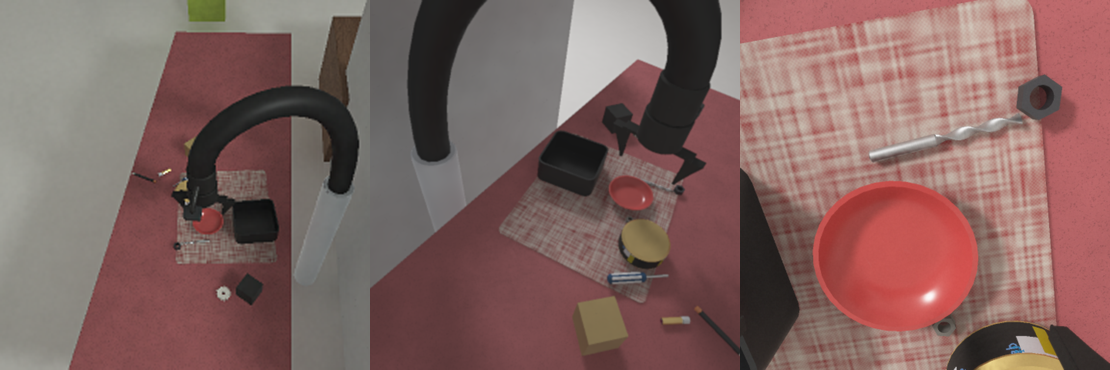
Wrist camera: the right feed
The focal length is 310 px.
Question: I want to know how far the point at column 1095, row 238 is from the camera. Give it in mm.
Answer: 186 mm

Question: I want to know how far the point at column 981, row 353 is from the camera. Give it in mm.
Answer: 176 mm

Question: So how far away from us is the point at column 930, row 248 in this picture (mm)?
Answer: 182 mm

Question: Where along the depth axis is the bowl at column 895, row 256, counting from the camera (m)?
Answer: 0.183 m

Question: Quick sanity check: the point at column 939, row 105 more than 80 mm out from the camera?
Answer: yes

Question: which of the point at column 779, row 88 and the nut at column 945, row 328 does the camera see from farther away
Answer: the nut at column 945, row 328

